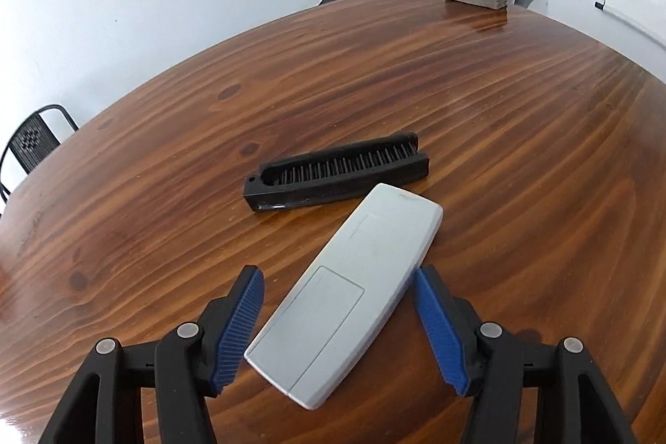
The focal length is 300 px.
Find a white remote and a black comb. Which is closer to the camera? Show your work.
White remote: pixel (334, 311), depth ≈ 11.0 cm
Black comb: pixel (340, 172), depth ≈ 16.0 cm
Depths: 11.0 < 16.0
Closer to the camera: white remote
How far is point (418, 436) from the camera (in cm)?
8.3
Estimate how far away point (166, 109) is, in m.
0.295
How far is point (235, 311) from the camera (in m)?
0.087
